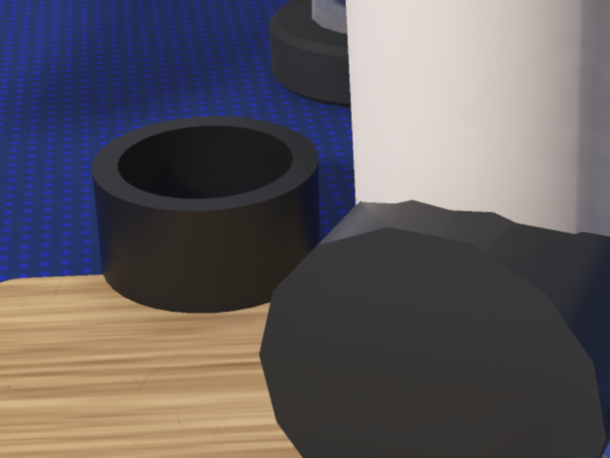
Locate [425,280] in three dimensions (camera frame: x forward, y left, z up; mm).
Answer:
(313, -26, -11)

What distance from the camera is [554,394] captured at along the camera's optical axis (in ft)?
1.023

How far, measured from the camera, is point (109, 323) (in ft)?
2.002

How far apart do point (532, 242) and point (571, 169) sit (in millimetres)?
18

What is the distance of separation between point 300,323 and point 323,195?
15.21 inches

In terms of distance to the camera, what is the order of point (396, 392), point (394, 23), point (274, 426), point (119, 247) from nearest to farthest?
point (394, 23)
point (396, 392)
point (274, 426)
point (119, 247)

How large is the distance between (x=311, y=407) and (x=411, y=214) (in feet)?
0.183

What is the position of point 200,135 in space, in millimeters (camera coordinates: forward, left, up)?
(673, 48, 43)

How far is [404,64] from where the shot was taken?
1.016 ft

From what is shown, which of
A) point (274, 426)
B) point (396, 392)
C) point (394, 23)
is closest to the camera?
point (394, 23)

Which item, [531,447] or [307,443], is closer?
[531,447]

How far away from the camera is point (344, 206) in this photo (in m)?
0.706

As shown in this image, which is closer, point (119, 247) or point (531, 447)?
point (531, 447)

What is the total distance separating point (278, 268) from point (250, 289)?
1.5 cm

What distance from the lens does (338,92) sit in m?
0.808

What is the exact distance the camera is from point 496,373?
316 mm

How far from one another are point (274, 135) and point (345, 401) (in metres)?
0.333

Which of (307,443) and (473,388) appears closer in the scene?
(473,388)

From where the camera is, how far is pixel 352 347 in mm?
330

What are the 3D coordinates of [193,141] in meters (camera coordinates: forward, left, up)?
(0.674, 0.051, 0.040)

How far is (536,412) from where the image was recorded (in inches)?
12.44

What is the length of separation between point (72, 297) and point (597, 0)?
0.372 m

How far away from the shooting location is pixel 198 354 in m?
0.588
